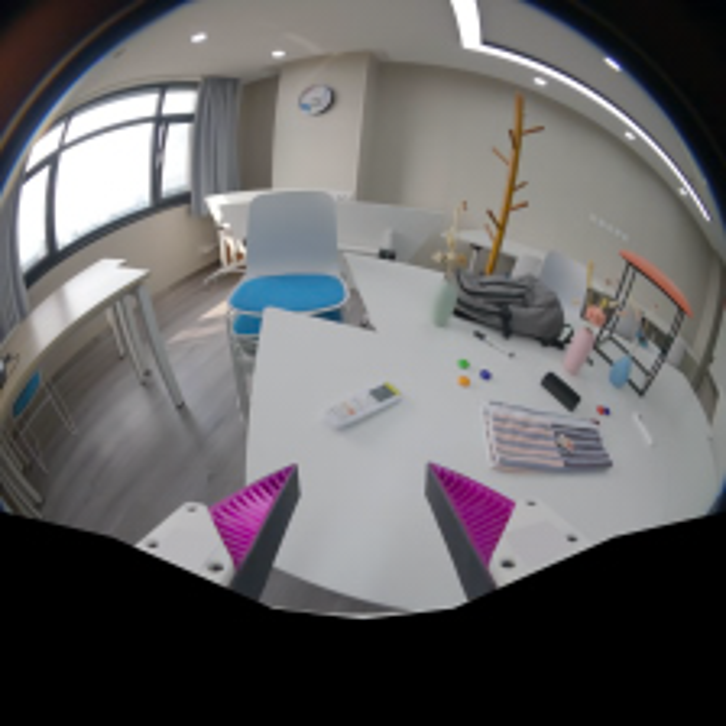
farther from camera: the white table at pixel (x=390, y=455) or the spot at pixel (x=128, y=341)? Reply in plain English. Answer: The farther one is the spot at pixel (x=128, y=341).
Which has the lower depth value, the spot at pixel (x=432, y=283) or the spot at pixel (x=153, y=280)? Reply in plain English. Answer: The spot at pixel (x=432, y=283) is the nearer one.
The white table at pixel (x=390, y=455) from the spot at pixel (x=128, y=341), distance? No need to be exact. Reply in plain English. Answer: Just about 175 cm.
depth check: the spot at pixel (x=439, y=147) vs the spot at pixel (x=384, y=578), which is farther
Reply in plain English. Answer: I'd go with the spot at pixel (x=439, y=147).
